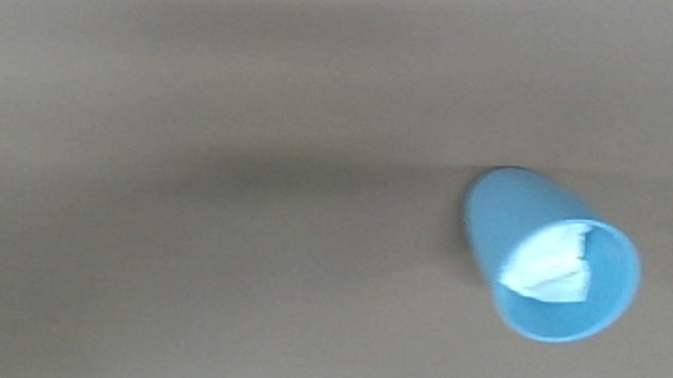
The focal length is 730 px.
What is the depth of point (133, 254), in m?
0.49
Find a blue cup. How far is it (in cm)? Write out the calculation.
Position in the image: (513, 202)
Endpoints: (464, 201), (616, 318)
Size in the image = √((616 - 464)² + (318 - 201)²) = 192 px
Physical size ≈ 11.4 cm
Distance from the camera = focal length · physical size / size in the image = 730 · 11.4 / 192 = 43.3 cm
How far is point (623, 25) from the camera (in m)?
0.46
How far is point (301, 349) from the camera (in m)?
0.53
